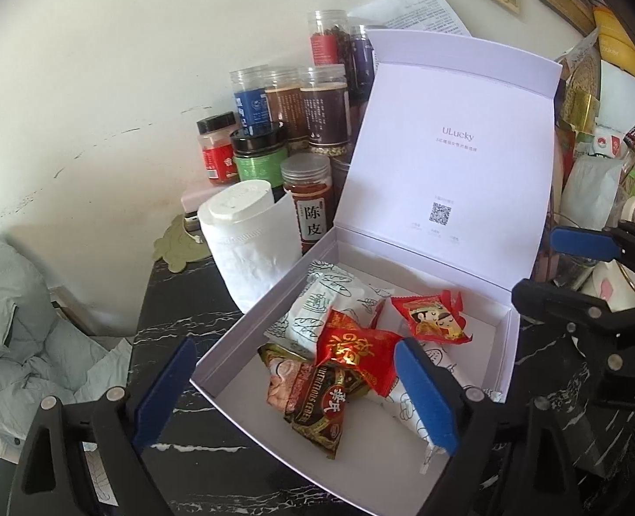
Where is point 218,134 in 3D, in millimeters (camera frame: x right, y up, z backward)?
(-141, 180, -341)

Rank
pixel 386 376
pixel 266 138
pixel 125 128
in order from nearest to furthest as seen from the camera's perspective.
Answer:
pixel 386 376, pixel 266 138, pixel 125 128

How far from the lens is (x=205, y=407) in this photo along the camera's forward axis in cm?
21.1

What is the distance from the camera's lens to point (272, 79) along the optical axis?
28.9 centimetres

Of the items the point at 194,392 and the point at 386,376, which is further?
the point at 194,392

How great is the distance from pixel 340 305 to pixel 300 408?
3.72 inches

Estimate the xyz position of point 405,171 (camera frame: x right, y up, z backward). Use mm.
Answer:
(93, 89, -259)

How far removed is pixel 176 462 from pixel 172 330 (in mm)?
159

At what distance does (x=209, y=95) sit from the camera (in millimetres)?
347

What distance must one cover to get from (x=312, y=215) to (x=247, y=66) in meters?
0.269

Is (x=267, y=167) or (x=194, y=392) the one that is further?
(x=267, y=167)

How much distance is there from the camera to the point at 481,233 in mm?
232

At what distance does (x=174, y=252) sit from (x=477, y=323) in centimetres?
43.6

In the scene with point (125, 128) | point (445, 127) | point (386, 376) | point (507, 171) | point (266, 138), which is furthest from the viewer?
point (125, 128)

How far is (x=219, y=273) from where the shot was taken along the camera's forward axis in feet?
1.133

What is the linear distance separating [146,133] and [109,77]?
0.133 metres

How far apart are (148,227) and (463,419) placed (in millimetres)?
568

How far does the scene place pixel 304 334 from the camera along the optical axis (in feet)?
0.731

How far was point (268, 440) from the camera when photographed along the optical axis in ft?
0.612

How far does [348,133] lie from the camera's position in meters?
0.313

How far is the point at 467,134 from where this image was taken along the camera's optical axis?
23.2cm

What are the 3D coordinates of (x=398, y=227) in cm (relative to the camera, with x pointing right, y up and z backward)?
(8.3, 3.1, -26.6)

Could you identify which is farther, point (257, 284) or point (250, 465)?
point (257, 284)
